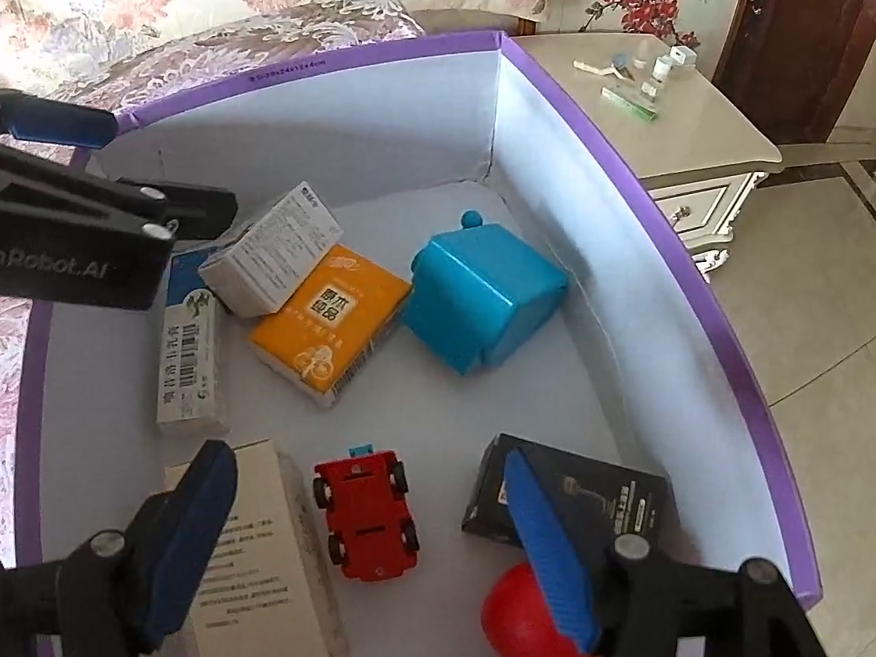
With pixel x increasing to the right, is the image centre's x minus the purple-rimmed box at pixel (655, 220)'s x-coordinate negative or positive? negative
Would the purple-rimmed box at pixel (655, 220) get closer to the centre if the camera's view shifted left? no
